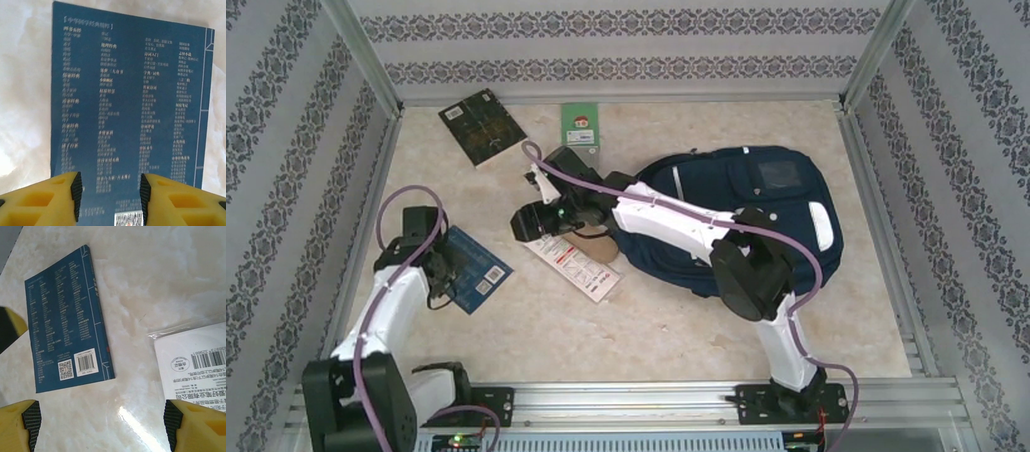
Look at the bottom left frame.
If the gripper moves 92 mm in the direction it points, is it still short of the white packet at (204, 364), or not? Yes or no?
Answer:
no
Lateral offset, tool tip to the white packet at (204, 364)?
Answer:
right 9.1 cm
